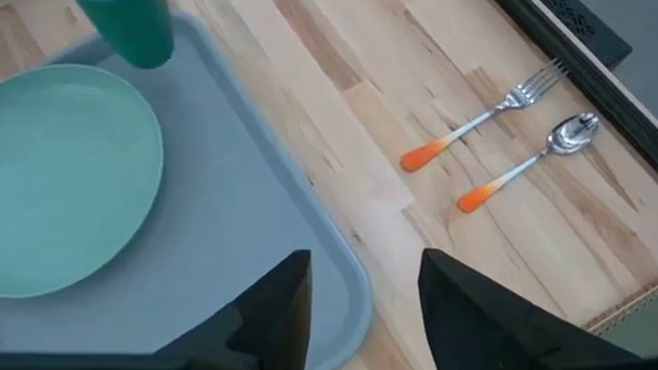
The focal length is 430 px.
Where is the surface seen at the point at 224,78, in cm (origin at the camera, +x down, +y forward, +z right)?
(-11.9, 48.4, -11.6)

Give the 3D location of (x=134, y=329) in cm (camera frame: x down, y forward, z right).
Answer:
(13.8, 40.7, -18.6)

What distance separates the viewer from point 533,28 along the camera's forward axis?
49.9 centimetres

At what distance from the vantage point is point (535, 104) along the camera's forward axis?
18.84 inches

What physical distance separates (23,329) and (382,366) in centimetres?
34.7

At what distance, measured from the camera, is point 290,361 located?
0.254 ft

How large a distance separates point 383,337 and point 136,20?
36.0 centimetres

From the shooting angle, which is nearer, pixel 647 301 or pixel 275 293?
pixel 275 293

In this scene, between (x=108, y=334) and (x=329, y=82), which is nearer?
(x=108, y=334)

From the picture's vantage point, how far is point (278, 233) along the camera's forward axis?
1.429ft

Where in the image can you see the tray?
(280,241)

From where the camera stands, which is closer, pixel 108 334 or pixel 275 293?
pixel 275 293

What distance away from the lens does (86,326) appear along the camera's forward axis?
16.11 inches

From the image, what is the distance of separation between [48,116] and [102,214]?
143mm

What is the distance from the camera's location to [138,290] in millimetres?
420

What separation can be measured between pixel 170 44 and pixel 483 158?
0.344 m

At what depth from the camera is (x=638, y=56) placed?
1.475 meters

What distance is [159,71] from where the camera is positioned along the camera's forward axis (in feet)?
1.667
